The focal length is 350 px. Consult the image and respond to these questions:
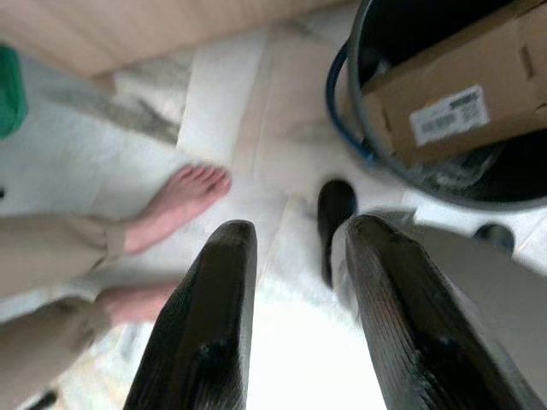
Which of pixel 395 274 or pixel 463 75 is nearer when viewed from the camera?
pixel 395 274

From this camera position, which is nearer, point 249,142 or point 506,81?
point 506,81

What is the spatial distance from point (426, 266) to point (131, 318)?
24.57 inches

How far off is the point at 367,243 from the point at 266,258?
0.569m

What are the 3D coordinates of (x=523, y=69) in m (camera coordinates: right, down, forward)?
(0.281, -0.152, 0.393)

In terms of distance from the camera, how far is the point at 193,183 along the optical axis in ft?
2.044

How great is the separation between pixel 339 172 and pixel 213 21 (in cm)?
32.1

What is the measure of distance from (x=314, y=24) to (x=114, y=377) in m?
0.772

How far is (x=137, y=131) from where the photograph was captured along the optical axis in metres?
0.660

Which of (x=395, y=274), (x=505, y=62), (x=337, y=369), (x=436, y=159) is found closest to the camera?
(x=395, y=274)

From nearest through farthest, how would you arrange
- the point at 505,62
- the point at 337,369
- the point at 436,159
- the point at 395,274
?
the point at 395,274
the point at 505,62
the point at 436,159
the point at 337,369

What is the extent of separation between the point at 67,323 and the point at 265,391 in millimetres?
362

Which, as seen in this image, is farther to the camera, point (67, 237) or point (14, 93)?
point (14, 93)

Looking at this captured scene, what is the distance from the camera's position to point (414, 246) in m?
0.075

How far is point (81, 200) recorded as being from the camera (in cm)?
67.4

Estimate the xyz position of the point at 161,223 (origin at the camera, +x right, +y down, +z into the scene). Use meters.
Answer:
(-0.199, 0.035, 0.596)

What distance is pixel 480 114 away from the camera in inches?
17.20

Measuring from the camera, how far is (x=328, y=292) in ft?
2.066

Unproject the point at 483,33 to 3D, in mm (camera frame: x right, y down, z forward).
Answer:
(245, -201, 409)

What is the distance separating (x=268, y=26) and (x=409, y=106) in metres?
0.311

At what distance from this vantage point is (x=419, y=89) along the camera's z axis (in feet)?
1.566

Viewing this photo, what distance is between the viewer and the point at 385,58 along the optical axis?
0.531 meters

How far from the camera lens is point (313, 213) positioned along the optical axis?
63.1 centimetres
